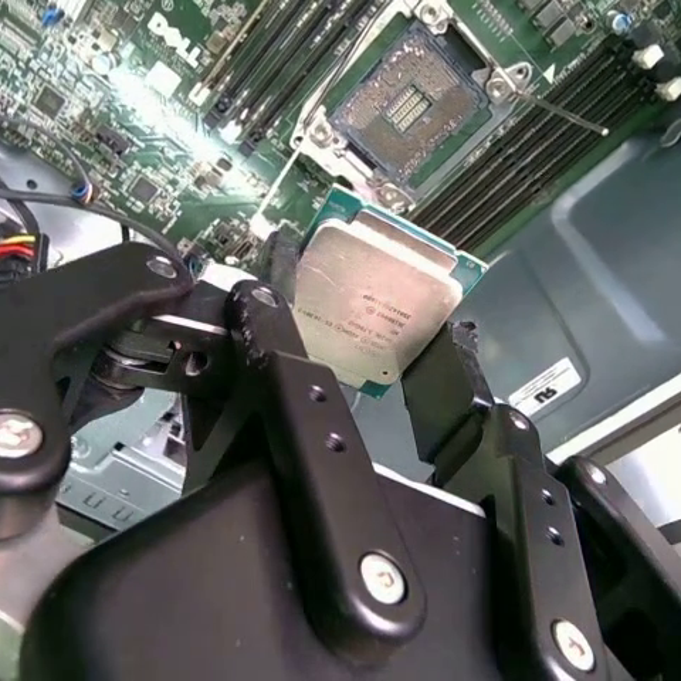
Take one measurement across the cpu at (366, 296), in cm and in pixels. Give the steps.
True size ~ 4.2 cm
Endpoints: (299, 260), (436, 334)
Size in the image = sqrt((436 - 299)**2 + (334 - 260)**2) = 156 px
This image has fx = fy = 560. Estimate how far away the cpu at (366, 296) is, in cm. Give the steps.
Distance from the camera = focal length * true size / size in the image = 560 * 4.2 / 156 = 15.1 cm
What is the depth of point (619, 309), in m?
0.222
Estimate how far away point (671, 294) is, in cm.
20.9
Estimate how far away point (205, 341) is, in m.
0.106
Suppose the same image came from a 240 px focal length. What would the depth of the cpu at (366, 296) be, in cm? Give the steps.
Distance from the camera = focal length * true size / size in the image = 240 * 4.2 / 156 = 6.5 cm
